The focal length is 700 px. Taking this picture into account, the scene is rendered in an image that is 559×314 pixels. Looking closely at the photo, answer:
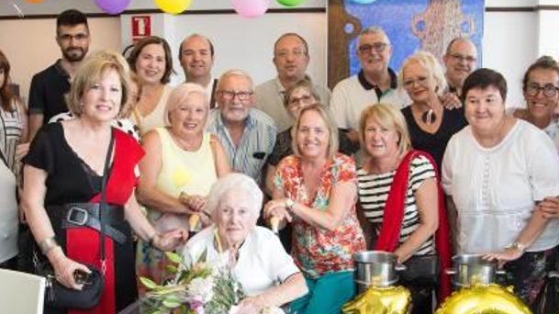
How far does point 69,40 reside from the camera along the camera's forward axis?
12.6ft

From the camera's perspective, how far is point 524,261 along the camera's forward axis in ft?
9.02

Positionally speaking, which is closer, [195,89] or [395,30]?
[195,89]

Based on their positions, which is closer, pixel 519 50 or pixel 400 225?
pixel 400 225

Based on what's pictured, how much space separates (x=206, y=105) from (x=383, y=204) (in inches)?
32.4

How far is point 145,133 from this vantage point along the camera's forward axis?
9.80ft

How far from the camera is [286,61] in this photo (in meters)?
3.73

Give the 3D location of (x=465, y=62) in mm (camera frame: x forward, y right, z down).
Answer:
(3903, 1041, -526)

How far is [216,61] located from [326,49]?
1.31 m

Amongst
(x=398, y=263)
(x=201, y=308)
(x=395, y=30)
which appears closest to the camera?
(x=201, y=308)

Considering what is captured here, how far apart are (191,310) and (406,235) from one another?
1.05 m

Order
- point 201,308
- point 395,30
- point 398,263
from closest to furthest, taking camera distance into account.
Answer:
point 201,308
point 398,263
point 395,30

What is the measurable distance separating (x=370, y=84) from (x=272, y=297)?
175 centimetres

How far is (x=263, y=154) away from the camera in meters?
3.25

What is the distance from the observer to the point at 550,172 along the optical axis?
2668 mm

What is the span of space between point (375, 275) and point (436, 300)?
657 millimetres

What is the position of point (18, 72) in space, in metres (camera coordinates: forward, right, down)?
(8.59, -3.14, -1.02)

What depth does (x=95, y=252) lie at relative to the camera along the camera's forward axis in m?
2.52

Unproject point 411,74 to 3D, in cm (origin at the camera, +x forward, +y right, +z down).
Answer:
(315, 59, -37)

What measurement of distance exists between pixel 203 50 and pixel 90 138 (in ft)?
4.34

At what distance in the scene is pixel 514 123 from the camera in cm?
275

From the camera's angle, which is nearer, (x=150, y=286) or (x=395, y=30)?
(x=150, y=286)

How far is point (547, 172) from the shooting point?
2667 millimetres
